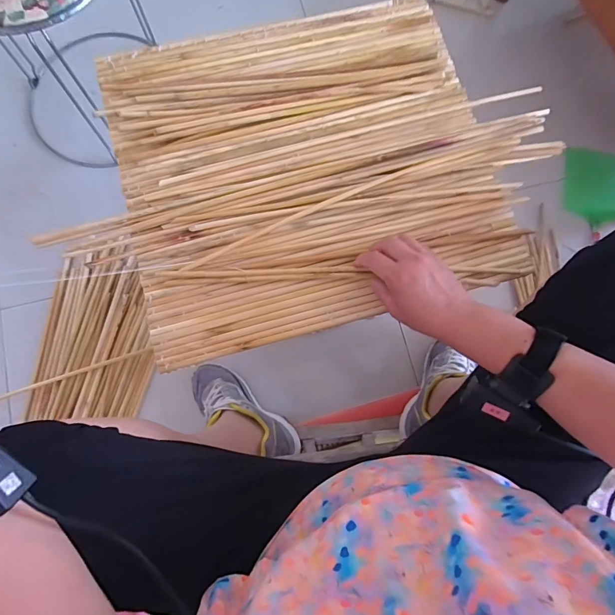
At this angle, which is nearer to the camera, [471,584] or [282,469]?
[471,584]

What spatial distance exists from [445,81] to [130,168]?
43.6 cm

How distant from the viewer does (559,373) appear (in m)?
0.350

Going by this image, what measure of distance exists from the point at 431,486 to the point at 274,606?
15.9cm

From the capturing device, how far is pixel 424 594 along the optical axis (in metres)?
0.241

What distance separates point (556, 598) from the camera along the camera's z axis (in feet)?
0.679

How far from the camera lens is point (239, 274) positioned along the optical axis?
47.2cm

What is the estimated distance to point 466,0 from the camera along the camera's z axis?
3.170 feet

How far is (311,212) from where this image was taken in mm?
480

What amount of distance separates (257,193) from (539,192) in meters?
0.711

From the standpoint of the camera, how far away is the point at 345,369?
1.095 metres

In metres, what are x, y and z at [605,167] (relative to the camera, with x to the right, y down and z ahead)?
(0.671, -0.316, 0.895)

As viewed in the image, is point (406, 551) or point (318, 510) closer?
point (406, 551)

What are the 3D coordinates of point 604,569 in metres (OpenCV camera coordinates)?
(0.165, 0.146, 0.217)

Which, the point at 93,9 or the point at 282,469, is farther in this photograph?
the point at 93,9

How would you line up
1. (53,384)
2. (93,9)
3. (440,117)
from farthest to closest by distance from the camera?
(93,9)
(53,384)
(440,117)

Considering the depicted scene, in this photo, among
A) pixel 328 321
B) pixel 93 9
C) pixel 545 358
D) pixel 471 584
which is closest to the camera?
pixel 471 584

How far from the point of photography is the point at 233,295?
470 millimetres

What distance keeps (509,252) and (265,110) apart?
0.361 m

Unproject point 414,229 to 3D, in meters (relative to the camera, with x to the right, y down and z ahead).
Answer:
(0.134, -0.098, 0.490)

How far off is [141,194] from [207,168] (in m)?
0.092

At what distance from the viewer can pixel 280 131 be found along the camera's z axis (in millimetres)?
510

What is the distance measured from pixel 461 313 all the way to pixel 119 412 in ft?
2.161
